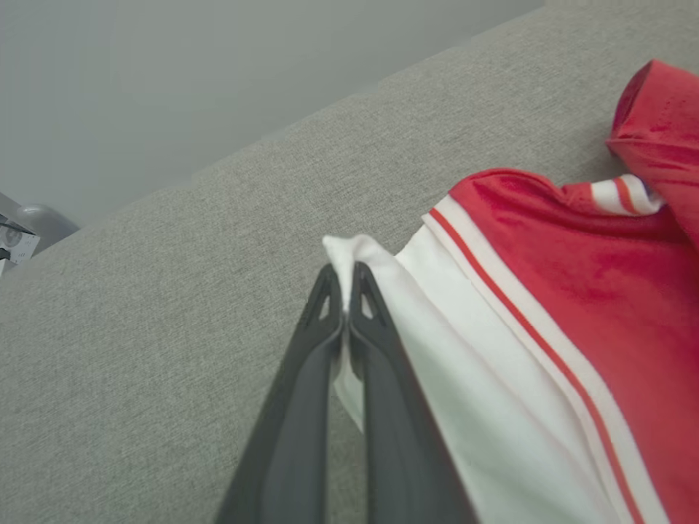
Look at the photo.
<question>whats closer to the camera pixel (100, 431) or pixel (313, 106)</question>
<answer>pixel (100, 431)</answer>
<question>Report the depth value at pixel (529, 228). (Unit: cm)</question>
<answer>approx. 15.4 centimetres</answer>
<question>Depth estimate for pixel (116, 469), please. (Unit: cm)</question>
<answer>approx. 14.8 centimetres</answer>
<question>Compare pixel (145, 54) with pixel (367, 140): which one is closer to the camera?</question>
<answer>pixel (367, 140)</answer>
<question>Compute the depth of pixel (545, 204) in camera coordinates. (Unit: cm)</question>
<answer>approx. 15.0 centimetres</answer>
